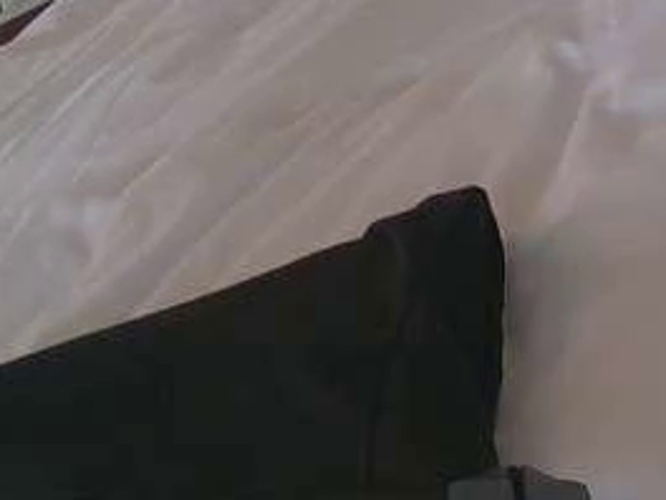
Question: Quick one: depth of pixel (528, 11), in millimetres? Number only.
Answer: 564

Question: If you stretched a string from pixel (6, 357) straight to pixel (314, 167), how long would it be, in millimetres? Number only.
Answer: 186

Question: What distance separates pixel (563, 87) from the camera, in millimetres? Number only.
Answer: 458

Question: What's the camera's distance to pixel (314, 167), in millimetres? Number only.
Answer: 532

